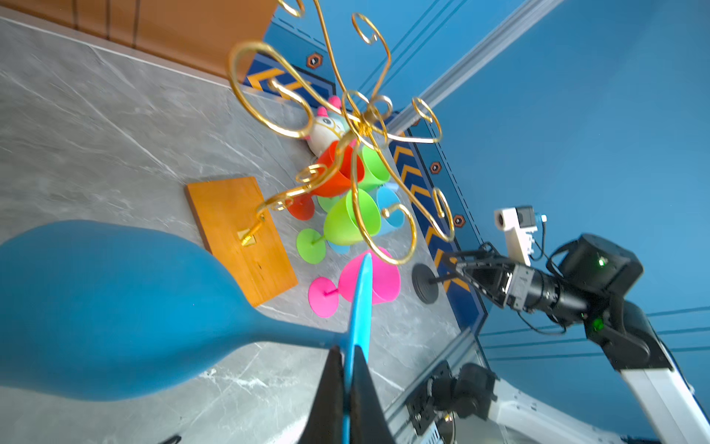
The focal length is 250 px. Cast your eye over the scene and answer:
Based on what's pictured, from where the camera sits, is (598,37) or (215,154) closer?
(215,154)

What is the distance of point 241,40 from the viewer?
0.517 m

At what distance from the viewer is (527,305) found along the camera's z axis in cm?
37.2

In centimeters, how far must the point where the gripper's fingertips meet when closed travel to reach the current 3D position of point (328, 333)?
1.2

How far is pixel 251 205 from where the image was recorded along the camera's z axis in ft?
1.498

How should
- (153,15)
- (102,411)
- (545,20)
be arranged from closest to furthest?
1. (102,411)
2. (153,15)
3. (545,20)

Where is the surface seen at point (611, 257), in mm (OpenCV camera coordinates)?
(349, 49, 328)

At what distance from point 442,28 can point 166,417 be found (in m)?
0.917

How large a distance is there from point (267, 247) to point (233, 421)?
23.6cm

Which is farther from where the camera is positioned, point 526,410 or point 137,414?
point 526,410

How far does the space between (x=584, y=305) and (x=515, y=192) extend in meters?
0.449

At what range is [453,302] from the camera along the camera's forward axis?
87.6cm

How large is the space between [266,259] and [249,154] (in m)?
0.219

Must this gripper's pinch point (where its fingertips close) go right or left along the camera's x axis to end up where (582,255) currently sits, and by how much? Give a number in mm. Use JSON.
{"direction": "right", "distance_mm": 332}

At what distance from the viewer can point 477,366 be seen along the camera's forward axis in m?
0.541

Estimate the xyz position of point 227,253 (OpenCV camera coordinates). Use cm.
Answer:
(-18.9, 5.3, 39.8)

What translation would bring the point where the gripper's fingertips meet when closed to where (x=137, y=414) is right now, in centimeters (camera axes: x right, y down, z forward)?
(-23.9, 16.1, 19.3)

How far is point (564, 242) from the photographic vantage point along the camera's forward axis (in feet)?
2.181

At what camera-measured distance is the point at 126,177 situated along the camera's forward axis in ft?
1.198

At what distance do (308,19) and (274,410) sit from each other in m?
0.683

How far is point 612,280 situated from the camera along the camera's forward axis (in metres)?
0.336

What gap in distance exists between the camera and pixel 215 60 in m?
0.539

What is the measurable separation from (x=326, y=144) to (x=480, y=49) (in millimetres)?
572

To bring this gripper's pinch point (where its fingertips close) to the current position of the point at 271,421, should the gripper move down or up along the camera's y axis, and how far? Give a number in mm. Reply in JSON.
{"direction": "down", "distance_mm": 232}

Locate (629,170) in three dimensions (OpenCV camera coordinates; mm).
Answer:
(658, -102, 578)

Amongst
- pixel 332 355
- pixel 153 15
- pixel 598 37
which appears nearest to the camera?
pixel 332 355

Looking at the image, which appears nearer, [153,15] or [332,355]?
[332,355]
